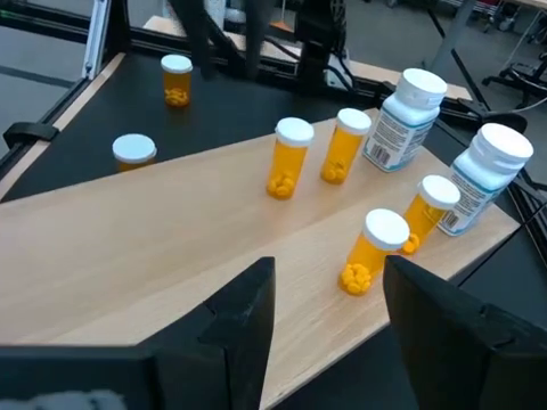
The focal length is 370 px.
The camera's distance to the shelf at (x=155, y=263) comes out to 23.6 cm.
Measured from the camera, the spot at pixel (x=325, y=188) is 31.0 cm away.
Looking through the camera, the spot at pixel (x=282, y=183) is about 28.3 cm away.
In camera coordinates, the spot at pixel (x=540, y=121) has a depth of 271.7 cm.
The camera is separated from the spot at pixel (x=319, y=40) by 62.8 cm.
